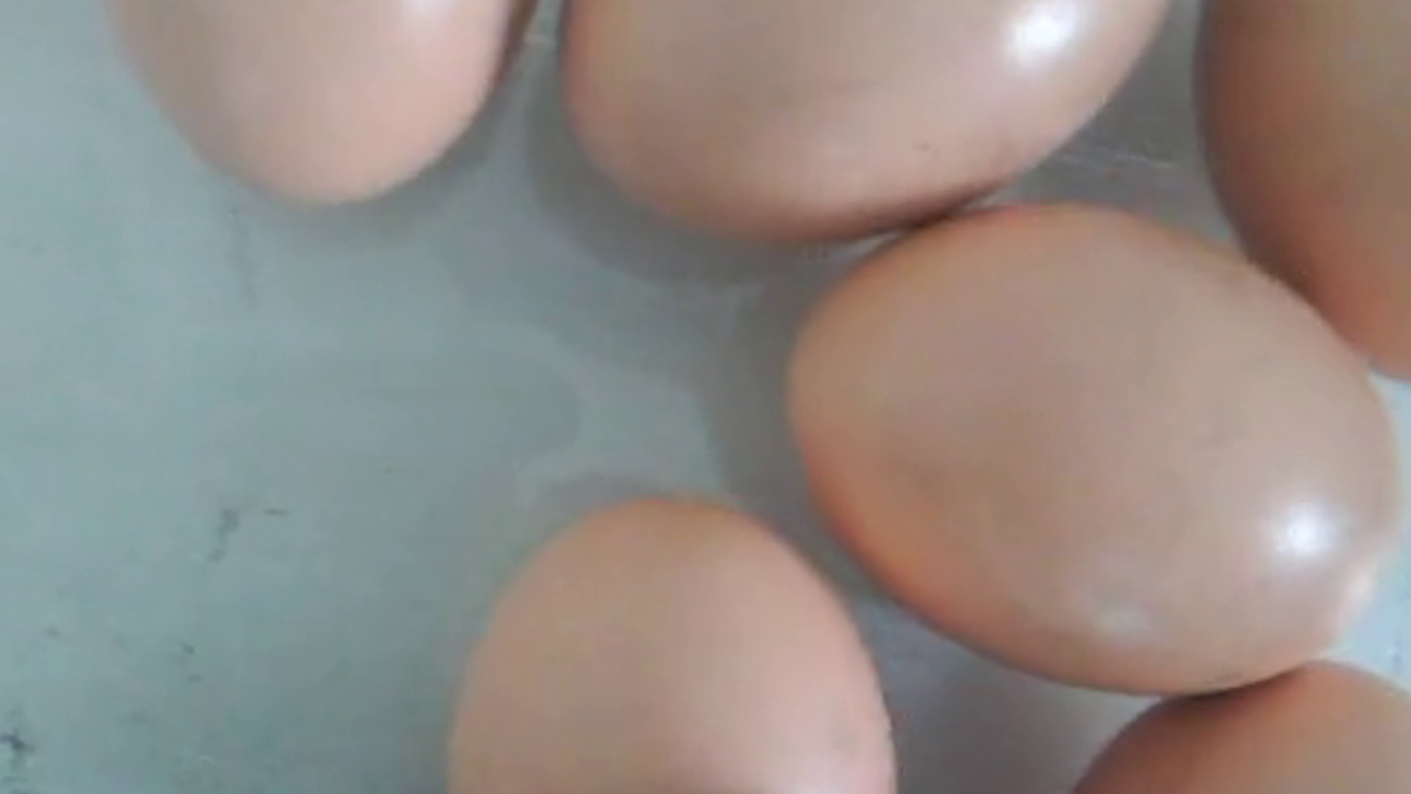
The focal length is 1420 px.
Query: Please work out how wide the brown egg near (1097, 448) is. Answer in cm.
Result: Approx. 5.5 centimetres.
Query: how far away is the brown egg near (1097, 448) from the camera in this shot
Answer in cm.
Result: Approx. 12.3 centimetres.
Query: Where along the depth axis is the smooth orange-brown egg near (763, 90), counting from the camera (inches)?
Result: Approx. 4.8 inches.
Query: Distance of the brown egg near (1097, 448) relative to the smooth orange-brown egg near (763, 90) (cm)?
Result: Approx. 4.2 centimetres.
